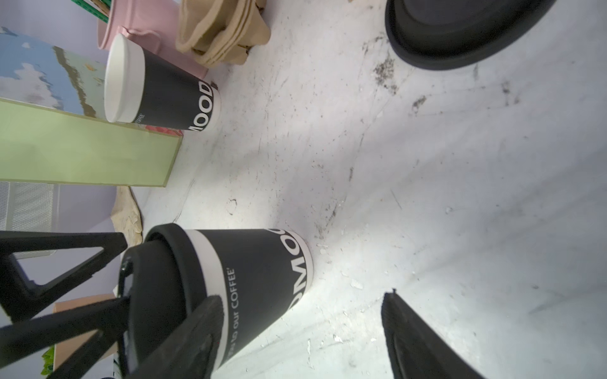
A person stands opposite the camera, facing it. Is 'reach right from the cup at <152, 93>' the right advice for getting the black lid at <443, 34>?
=> No
A person stands across from the camera looking straight at it. To that person, is the black lid at <443, 34> on the left or right side of the cup at <152, 93>?
=> Left
Would the cup at <152, 93> need a longer hook than the black lid at <443, 34> to pull it in to the camera?
=> Yes
Would `dist(the black lid at <443, 34>) > dist(the cup at <152, 93>)` evaluate to true, with dist measured from the camera?
=> No
